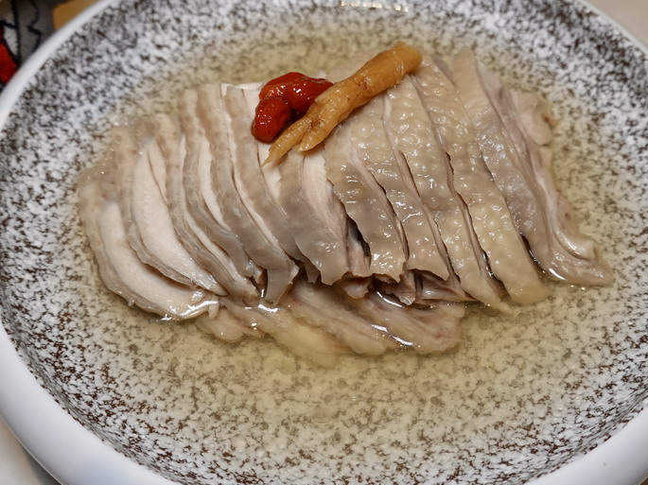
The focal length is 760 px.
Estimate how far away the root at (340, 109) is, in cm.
25.6
